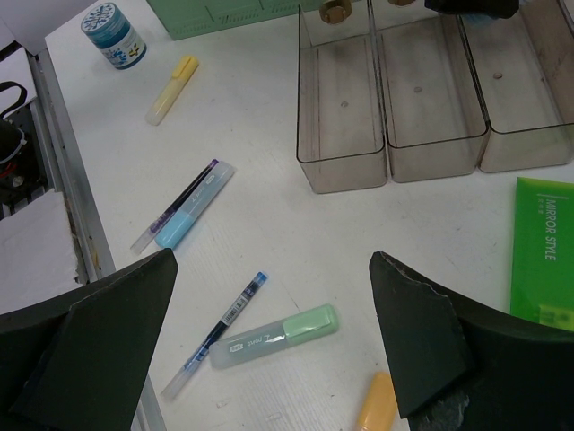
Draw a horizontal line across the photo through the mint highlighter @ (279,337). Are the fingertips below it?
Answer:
no
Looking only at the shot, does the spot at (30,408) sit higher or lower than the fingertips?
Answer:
lower
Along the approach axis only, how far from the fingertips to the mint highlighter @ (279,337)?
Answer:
3.1 cm
